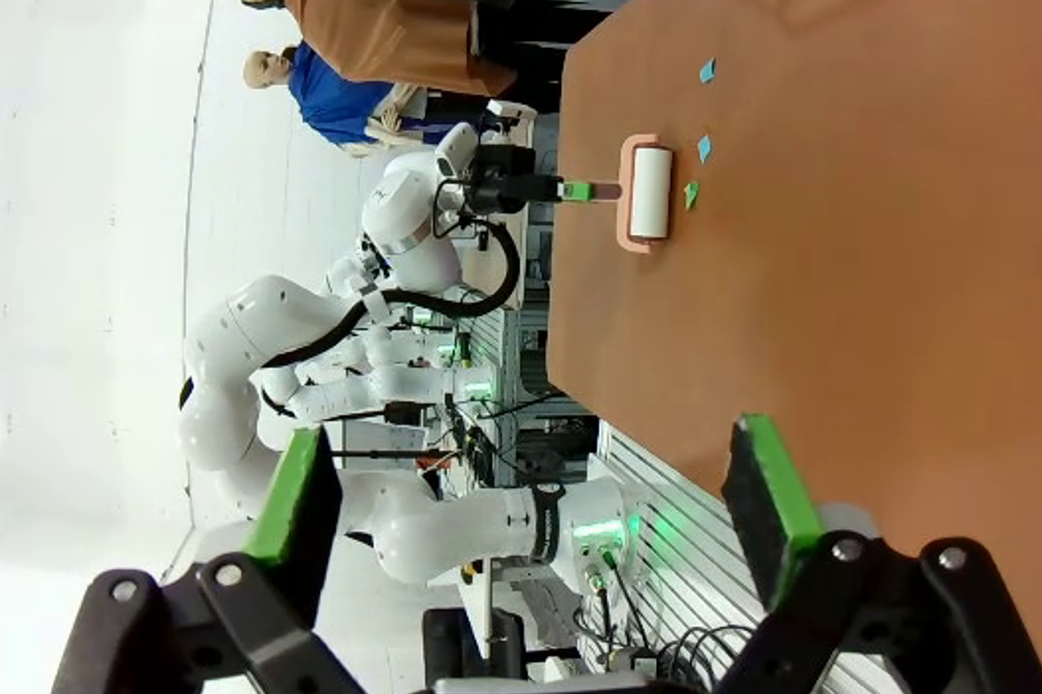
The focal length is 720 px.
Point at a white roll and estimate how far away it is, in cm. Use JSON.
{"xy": [653, 163], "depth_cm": 83.3}
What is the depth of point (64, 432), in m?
2.967
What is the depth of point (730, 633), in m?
0.750
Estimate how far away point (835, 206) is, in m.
0.561
